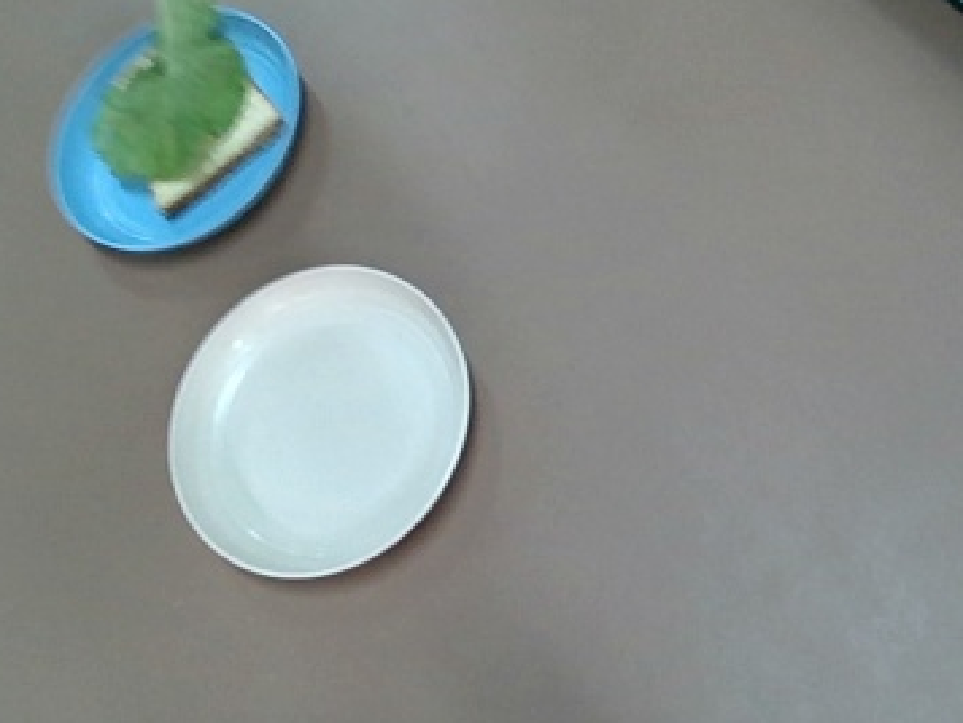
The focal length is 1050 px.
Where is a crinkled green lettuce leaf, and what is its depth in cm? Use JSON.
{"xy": [165, 114], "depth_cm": 73.3}
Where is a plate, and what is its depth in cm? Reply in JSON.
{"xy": [322, 403], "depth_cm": 65.5}
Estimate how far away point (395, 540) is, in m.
0.59
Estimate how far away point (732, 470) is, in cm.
57.5
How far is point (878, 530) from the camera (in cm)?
54.3
